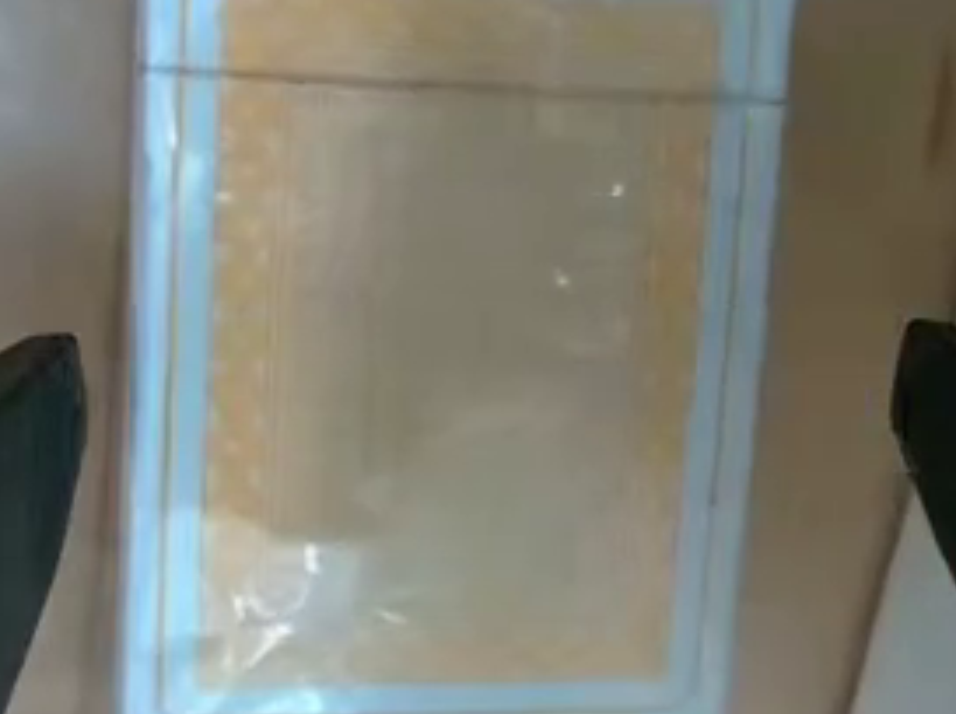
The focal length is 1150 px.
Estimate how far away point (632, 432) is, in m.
0.12
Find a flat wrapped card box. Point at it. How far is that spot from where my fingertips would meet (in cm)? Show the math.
Where the fingertips would meet: pixel (520, 394), depth: about 10.9 cm
Flat wrapped card box: pixel (470, 309), depth: about 12.0 cm
Forward = object depth - fingertip depth = 12.0 - 10.9 = 1.1 cm
Right of the fingertips: about -0.4 cm
Down from the fingertips: about -0.7 cm
Straight-line distance = sqrt(forward^2 + right^2 + down^2) = sqrt(1.1^2 + (-0.4)^2 + (-0.7)^2) = 1.4 cm
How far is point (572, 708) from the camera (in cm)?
12.8
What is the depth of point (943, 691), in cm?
13.1
